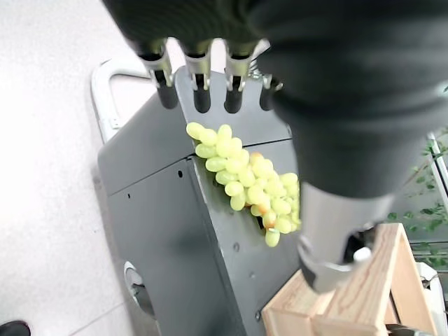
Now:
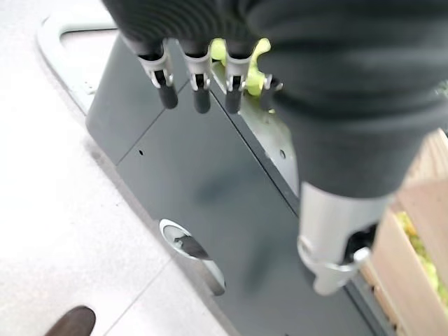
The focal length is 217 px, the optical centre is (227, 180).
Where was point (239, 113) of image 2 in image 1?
[206, 203]
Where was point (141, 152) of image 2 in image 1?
[128, 196]
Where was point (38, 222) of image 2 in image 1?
[19, 227]
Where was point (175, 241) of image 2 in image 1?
[132, 286]
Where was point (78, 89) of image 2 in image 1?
[106, 122]
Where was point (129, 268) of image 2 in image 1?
[80, 298]
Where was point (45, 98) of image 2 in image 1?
[76, 122]
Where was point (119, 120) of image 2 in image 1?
[121, 164]
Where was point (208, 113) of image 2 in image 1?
[184, 192]
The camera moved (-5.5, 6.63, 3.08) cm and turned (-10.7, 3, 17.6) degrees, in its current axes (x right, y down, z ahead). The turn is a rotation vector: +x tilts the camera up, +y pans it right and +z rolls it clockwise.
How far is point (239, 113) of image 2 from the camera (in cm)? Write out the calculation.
Same point in image 1: (206, 203)
Lens distortion: small
Without the rotation = (206, 203) rotated by (10.7, -3, -17.6) degrees = (197, 170)
Shift in y = 170 − 113 = 57 px
Pixels from centre = 170 − 180 = -10 px
Depth = (focal length × move down − pixels from centre × move ahead) ÷ shift = (217 × 6.63 − (-10) × 3.08) ÷ 57 = (1438.71 − (-30.8)) ÷ 57 = 1469.51 ÷ 57 = 25.8 cm
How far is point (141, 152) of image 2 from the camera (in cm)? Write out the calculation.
Same point in image 1: (128, 196)
Lens distortion: small
Without the rotation = (128, 196) rotated by (10.7, -3, -17.6) degrees = (119, 187)
Shift in y = 187 − 152 = 35 px
Pixels from centre = 187 − 180 = 7 px
Depth = (focal length × move down − pixels from centre × move ahead) ÷ shift = (217 × 6.63 − 7 × 3.08) ÷ 35 = (1438.71 − 21.56) ÷ 35 = 1417.15 ÷ 35 = 40.5 cm
